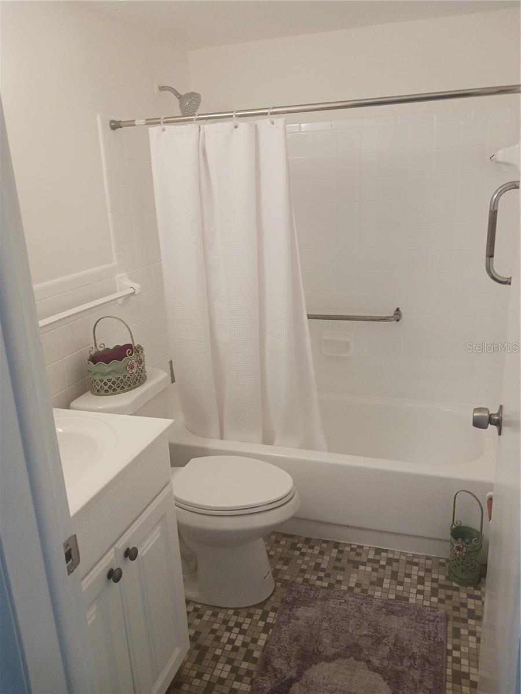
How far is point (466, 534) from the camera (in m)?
1.993
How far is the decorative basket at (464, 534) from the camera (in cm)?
205.1
